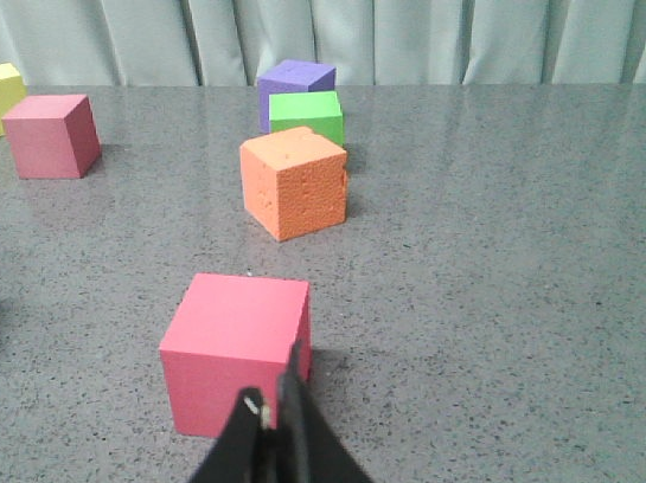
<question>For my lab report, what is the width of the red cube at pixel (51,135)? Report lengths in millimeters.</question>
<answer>81 mm or so.</answer>
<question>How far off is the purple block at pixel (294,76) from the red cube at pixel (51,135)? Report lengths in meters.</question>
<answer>About 0.24 m.</answer>
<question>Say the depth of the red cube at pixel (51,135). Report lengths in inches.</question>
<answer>The depth is 21 in.</answer>
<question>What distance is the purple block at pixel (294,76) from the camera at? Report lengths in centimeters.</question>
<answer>Roughly 58 cm from the viewpoint.</answer>
